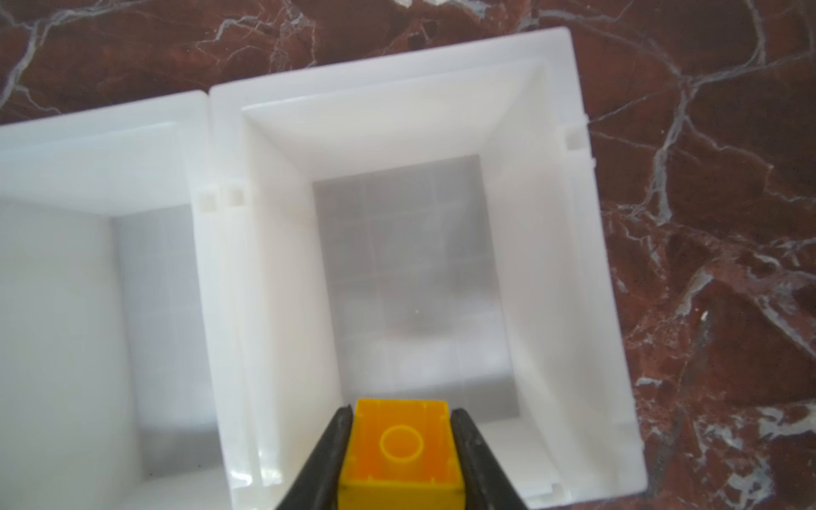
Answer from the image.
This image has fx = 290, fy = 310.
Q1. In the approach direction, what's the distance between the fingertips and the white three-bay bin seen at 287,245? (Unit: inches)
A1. 1.7 in more.

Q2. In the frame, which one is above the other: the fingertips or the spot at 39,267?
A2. In the frame, the spot at 39,267 is above the fingertips.

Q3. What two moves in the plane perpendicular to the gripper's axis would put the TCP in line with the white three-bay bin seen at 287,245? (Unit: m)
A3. Move 0.043 m left and 0.039 m up.

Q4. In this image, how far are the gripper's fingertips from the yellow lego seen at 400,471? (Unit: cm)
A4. Roughly 2.3 cm.

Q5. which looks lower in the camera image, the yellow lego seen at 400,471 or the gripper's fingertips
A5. In the camera image, the yellow lego seen at 400,471 appears lower than the gripper's fingertips.

